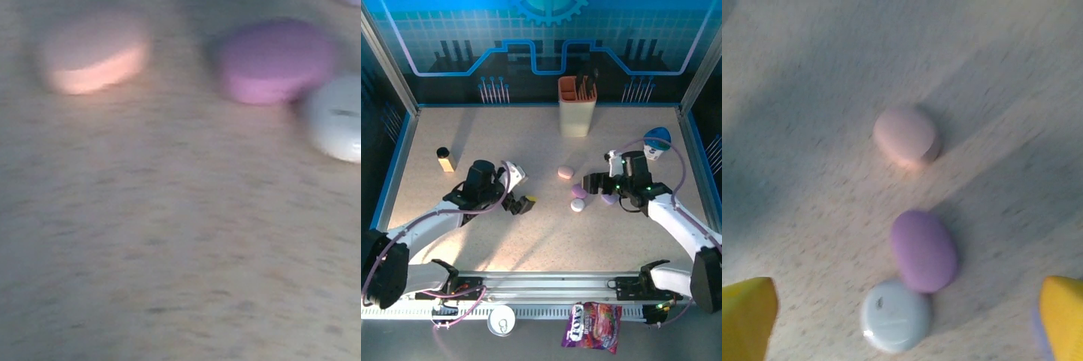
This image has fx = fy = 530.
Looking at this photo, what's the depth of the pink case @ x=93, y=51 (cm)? roughly 26.4 centimeters
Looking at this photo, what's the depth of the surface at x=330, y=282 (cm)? roughly 23.8 centimeters
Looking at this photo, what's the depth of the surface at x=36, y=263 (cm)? roughly 23.4 centimeters
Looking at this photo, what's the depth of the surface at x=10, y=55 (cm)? roughly 29.2 centimeters
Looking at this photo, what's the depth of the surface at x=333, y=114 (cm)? roughly 25.9 centimeters
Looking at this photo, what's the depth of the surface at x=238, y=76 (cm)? roughly 26.4 centimeters
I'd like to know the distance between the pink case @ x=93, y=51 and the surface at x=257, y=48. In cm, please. roughly 8.3 centimeters
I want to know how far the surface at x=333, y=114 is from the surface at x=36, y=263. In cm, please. roughly 15.5 centimeters
